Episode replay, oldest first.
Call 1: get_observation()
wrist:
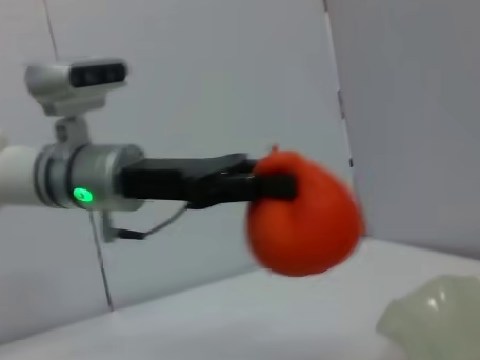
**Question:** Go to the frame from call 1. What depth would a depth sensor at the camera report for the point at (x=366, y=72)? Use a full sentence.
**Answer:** The camera is separated from the point at (x=366, y=72) by 0.906 m.

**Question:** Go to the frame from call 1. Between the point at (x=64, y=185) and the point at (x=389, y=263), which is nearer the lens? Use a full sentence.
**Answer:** In the depth comparison of the point at (x=389, y=263) and the point at (x=64, y=185), the closer one is the point at (x=64, y=185).

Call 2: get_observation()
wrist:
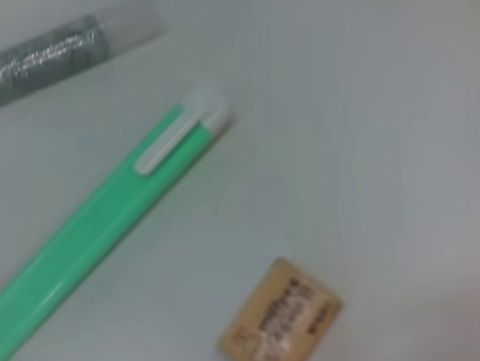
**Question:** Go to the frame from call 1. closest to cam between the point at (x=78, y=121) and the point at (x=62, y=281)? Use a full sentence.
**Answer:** Looking at the point at (x=78, y=121) and the point at (x=62, y=281), the camera sits closer to the point at (x=78, y=121).

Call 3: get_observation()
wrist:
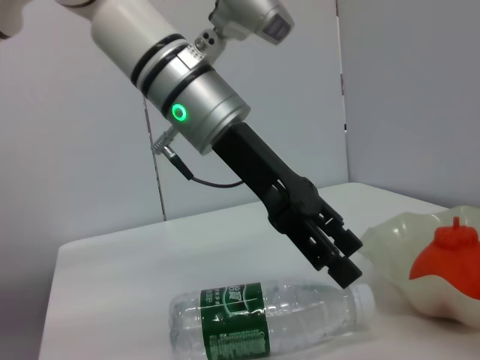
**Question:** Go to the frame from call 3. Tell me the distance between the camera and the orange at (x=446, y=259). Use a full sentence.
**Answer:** In camera coordinates, the orange at (x=446, y=259) has a depth of 0.412 m.

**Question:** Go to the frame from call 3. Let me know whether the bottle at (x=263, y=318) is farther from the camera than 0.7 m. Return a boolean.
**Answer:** False

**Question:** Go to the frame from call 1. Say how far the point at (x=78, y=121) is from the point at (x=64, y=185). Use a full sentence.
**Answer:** The point at (x=78, y=121) and the point at (x=64, y=185) are 0.058 m apart.

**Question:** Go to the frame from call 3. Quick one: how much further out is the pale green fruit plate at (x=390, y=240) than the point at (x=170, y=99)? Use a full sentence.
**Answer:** The pale green fruit plate at (x=390, y=240) is more remote from the camera than the point at (x=170, y=99) by 0.138 m.

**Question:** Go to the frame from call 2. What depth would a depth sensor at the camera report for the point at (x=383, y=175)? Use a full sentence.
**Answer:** The depth of the point at (x=383, y=175) is 0.245 m.

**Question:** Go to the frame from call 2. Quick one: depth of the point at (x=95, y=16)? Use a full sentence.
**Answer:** The point at (x=95, y=16) is at a depth of 0.268 m.

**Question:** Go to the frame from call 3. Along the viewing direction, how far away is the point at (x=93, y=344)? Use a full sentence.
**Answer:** Looking through the camera, the point at (x=93, y=344) is about 0.455 m away.

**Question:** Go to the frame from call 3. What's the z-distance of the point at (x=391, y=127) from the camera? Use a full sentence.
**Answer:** The point at (x=391, y=127) is at a depth of 0.831 m.

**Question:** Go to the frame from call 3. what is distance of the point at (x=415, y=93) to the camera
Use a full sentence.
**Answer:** The z-distance from the camera to the point at (x=415, y=93) is 0.762 m.

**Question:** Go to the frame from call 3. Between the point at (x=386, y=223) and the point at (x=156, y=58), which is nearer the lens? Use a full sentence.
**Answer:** The point at (x=156, y=58) and the point at (x=386, y=223) differ in depth, and the closer of them is the point at (x=156, y=58).

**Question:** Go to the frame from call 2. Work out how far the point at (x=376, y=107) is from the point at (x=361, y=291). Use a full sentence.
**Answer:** distance from the point at (x=376, y=107) to the point at (x=361, y=291) is roughly 0.059 m

